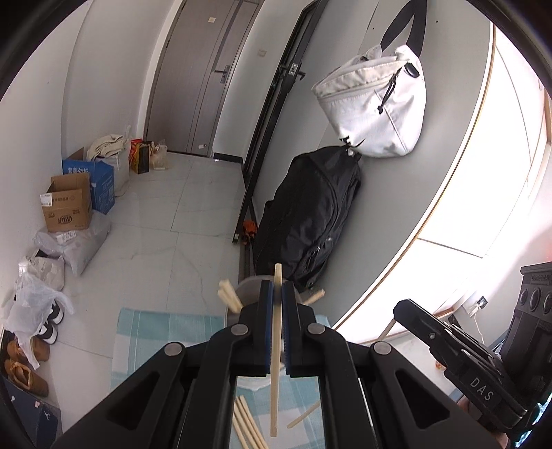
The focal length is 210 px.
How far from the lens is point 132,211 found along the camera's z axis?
111.3 cm

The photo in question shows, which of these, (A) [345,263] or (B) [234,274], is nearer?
(A) [345,263]

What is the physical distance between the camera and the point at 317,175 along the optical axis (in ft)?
1.55

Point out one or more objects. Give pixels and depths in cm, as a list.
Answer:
- checked cloth [166,332]: 32.1 cm

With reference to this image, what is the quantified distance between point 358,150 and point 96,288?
1071 mm

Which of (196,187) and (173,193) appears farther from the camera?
(196,187)

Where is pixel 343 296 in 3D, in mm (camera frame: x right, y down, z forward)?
(178, 158, 521)

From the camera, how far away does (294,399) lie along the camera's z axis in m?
0.29

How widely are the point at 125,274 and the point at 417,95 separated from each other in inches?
45.90

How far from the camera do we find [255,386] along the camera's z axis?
0.28 metres

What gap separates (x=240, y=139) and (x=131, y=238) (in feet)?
5.54

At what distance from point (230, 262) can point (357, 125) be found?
910mm

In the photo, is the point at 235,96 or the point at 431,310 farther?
the point at 235,96

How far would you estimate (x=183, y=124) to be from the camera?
1.94m

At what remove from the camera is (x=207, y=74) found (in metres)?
1.64

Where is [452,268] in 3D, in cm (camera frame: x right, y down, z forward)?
(64.1, 11.7, 56.8)

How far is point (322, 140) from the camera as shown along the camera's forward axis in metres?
0.72

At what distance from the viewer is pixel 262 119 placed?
1842 millimetres
